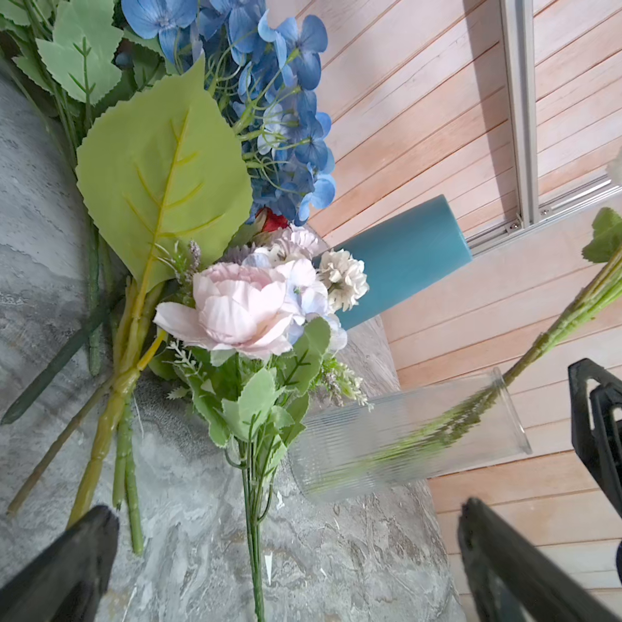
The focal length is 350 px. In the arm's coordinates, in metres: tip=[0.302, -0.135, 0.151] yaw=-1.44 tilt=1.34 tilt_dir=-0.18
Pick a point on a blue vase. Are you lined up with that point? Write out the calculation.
Blue vase: at (414, 247)
Going straight down, the gripper lands at: (34, 577)
Error right in the image ≈ 0.170 m
Error up in the image ≈ 0.258 m
Image right, in the arm's axes = (cos(yaw), sin(yaw)) = (cos(-1.44), sin(-1.44)) = (0.130, -0.991)
Image up, in the arm's axes = (-sin(yaw), cos(yaw)) = (0.991, 0.130)
Move = error right · image right + error up · image up = 0.170 · (0.130, -0.991) + 0.258 · (0.991, 0.130) = (0.278, -0.135) m
Goal = tip + move = (0.302, -0.135) + (0.278, -0.135) = (0.580, -0.270) m
Distance to move = √(0.278² + (-0.135)²) = 0.309 m
Lined up (within 0.02 m)? 0.309 ≥ 0.02, so no
